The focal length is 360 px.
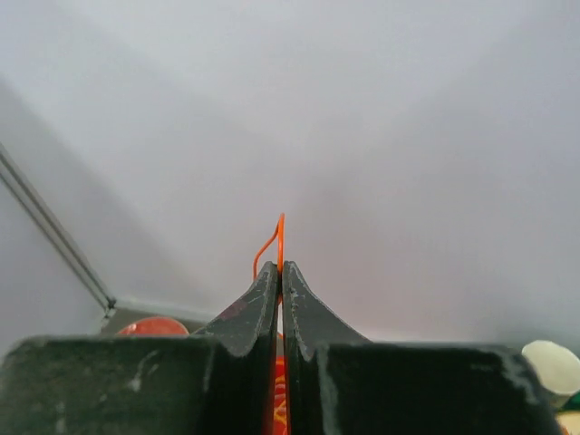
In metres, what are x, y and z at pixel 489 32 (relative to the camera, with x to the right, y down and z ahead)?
(0.206, -0.194, 0.362)

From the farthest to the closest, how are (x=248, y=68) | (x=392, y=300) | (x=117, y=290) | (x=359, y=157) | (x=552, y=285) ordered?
1. (x=117, y=290)
2. (x=392, y=300)
3. (x=552, y=285)
4. (x=359, y=157)
5. (x=248, y=68)

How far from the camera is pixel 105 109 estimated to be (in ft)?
1.827

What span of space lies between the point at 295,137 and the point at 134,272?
571 millimetres

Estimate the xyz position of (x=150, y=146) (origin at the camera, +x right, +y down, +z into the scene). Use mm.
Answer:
(-228, -122, 581)

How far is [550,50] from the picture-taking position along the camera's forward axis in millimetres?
358

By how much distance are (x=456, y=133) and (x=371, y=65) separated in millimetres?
135

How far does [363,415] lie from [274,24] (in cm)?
45.6

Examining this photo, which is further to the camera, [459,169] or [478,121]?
[459,169]

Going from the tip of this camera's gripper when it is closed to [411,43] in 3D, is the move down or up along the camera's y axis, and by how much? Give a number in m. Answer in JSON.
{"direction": "up", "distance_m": 0.215}

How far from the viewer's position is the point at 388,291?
65.0 centimetres

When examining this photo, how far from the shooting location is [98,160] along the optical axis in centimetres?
63.6

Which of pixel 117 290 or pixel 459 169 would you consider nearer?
pixel 459 169

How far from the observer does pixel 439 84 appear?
40.6 cm

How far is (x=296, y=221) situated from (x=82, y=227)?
0.510m

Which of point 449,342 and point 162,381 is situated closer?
point 162,381

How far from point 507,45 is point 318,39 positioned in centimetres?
20.0

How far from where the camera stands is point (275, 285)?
0.116m

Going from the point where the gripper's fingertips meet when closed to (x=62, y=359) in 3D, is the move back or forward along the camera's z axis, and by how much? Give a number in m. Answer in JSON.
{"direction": "back", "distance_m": 0.117}

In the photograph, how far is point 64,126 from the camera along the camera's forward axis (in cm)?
60.5

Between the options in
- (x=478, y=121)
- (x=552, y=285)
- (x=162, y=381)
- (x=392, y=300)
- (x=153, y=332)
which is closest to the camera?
(x=162, y=381)

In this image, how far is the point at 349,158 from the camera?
1.635 ft

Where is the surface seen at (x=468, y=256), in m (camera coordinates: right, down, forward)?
(0.279, 0.055, 0.550)

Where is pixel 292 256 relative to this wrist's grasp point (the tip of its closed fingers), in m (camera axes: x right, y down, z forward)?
(0.008, 0.047, 0.512)

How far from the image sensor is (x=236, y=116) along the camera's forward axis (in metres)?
0.503

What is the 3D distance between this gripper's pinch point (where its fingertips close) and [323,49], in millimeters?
349

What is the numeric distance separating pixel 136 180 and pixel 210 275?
0.255 metres
